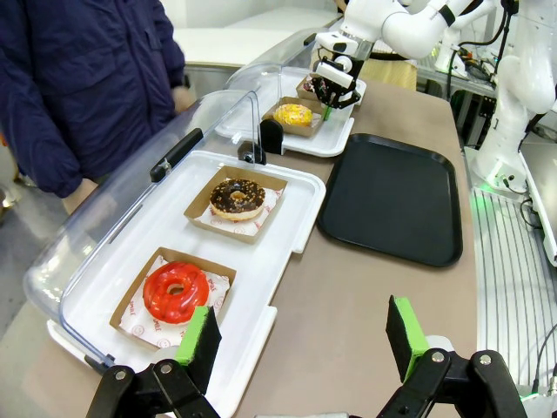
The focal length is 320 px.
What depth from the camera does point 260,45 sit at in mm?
1277

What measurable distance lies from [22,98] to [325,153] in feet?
2.067

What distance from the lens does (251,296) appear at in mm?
429

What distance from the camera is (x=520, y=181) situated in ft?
2.529

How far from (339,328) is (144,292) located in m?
0.270

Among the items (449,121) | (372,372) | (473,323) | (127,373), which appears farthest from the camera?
(449,121)

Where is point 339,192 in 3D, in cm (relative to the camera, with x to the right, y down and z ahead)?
(11.6, -4.1, 58.9)

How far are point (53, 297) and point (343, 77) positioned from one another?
60.9cm

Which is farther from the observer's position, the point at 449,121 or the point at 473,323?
the point at 449,121

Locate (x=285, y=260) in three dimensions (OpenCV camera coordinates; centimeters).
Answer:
(1.1, 6.9, 45.8)

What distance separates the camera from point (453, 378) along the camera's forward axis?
85 mm

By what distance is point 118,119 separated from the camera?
608mm

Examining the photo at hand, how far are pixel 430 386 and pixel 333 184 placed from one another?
53.8cm

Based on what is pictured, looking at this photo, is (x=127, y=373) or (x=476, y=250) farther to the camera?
(x=476, y=250)

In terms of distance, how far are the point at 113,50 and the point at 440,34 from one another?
669 mm

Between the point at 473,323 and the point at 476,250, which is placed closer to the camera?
the point at 473,323

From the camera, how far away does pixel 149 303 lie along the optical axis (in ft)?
1.258

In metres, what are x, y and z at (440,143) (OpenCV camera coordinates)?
(0.418, -0.181, 0.727)

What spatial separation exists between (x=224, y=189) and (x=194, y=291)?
204 mm

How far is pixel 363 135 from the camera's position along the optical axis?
717 mm

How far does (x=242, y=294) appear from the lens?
43.2 cm

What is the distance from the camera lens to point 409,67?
155.3cm

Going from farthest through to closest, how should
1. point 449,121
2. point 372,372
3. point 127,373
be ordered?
point 449,121
point 372,372
point 127,373
